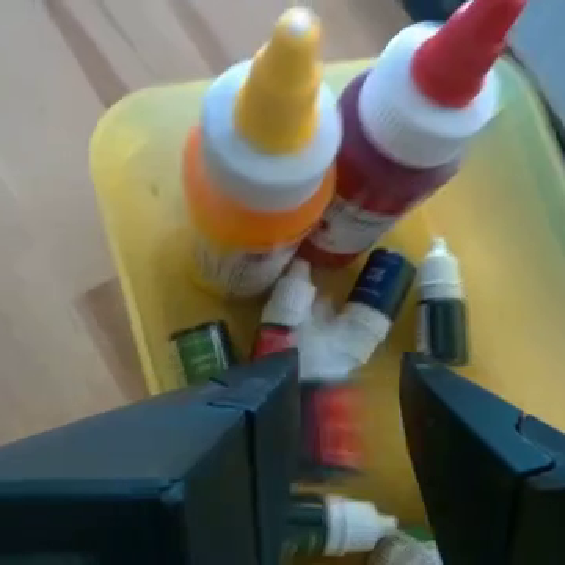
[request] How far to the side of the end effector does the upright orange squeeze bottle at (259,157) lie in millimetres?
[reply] left by 20 millimetres
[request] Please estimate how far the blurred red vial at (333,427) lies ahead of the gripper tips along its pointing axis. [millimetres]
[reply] about 40 millimetres
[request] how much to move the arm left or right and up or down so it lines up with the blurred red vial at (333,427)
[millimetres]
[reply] left by 3 millimetres / down by 44 millimetres
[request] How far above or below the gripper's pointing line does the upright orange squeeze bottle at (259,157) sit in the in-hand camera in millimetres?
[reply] up by 44 millimetres
